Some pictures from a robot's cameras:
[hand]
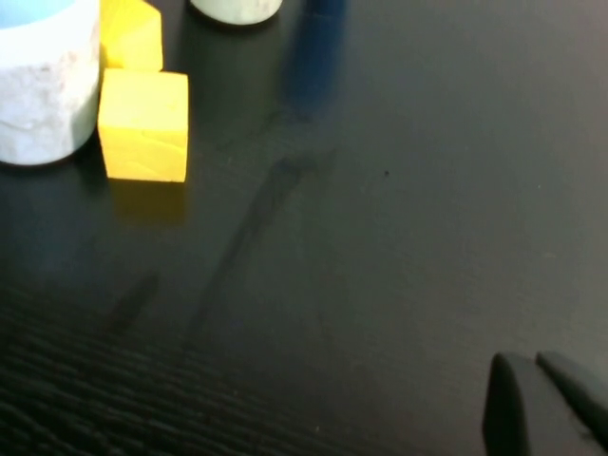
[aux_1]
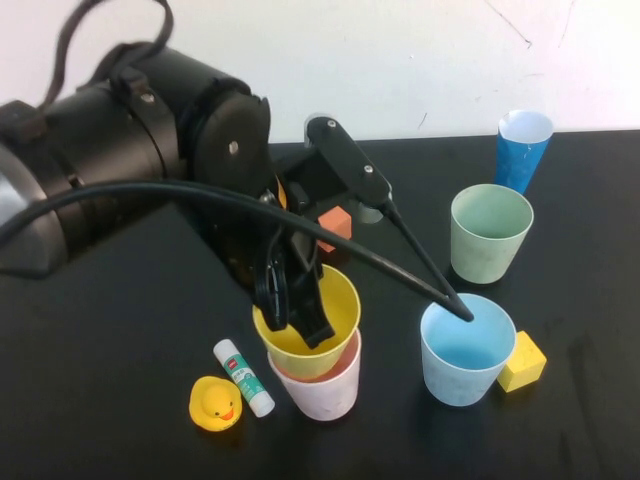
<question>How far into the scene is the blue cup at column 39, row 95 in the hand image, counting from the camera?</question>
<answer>About 0.244 m.</answer>
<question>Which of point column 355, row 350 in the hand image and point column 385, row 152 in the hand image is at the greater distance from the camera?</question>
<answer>Point column 385, row 152 in the hand image.</answer>
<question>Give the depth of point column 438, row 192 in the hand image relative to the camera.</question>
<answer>About 0.324 m.</answer>
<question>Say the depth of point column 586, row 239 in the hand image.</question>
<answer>About 0.329 m.</answer>
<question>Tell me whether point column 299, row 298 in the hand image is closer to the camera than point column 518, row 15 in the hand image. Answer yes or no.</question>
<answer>Yes.</answer>
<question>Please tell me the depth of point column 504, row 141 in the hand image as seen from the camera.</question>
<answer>About 0.359 m.</answer>
